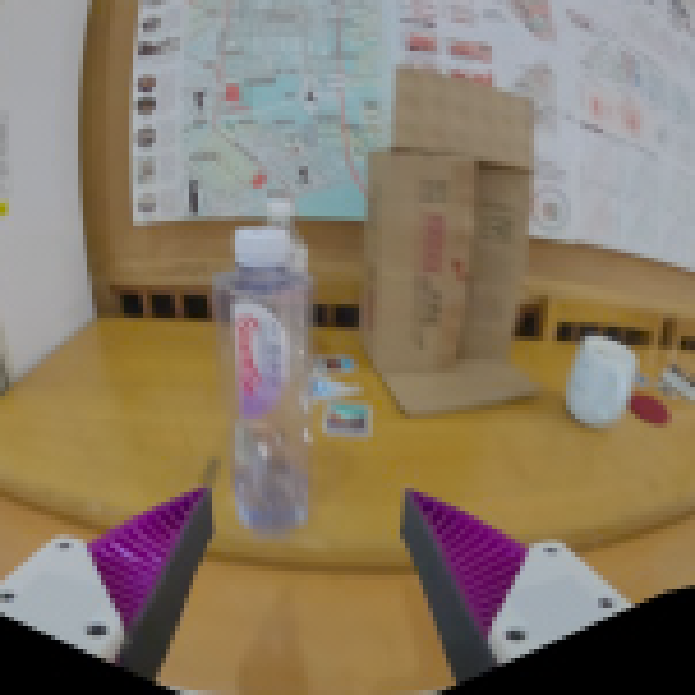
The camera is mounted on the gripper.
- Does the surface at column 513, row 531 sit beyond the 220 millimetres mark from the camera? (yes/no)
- yes
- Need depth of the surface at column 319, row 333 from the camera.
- approx. 678 millimetres
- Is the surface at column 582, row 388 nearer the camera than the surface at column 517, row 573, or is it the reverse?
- the surface at column 517, row 573
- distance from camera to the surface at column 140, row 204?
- approx. 649 millimetres
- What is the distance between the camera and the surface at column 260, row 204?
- approx. 665 millimetres
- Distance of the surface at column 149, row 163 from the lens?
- approx. 619 millimetres
